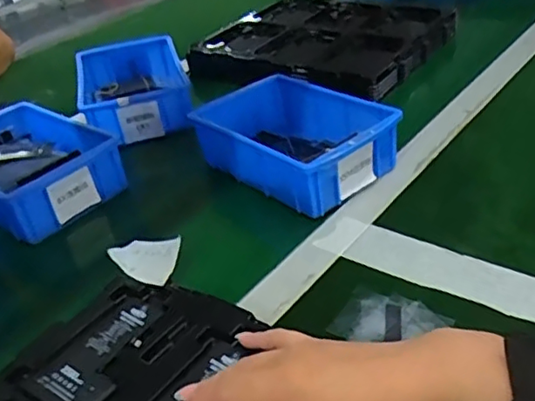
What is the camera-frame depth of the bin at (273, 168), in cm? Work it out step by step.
Edges: (188, 114), (388, 172)
Real span across the view ≈ 21.7 cm
Span in the image = √((388 − 188)² + (172 − 114)²) = 208 px
Focal length ≈ 600 px
Distance = focal length × real span / span in the image = 600 × 21.7 / 208 = 62.6 cm
